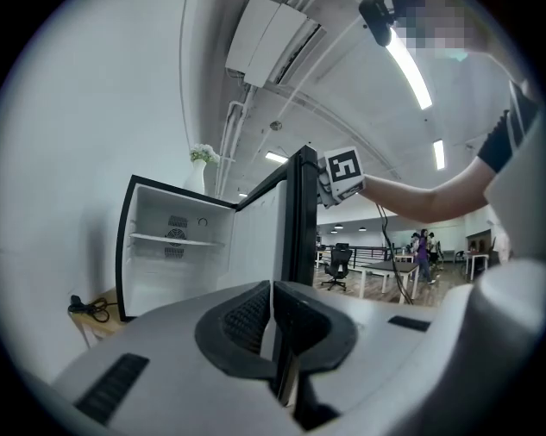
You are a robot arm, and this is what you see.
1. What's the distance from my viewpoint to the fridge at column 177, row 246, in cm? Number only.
51.4
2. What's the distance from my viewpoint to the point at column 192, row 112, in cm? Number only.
111.2
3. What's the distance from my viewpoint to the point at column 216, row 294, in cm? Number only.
7.9
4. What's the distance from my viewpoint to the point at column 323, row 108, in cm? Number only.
186.8
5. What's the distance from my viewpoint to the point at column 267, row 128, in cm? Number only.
277.8
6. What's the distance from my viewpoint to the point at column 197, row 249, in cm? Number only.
57.9
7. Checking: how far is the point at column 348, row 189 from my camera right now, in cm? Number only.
19.8
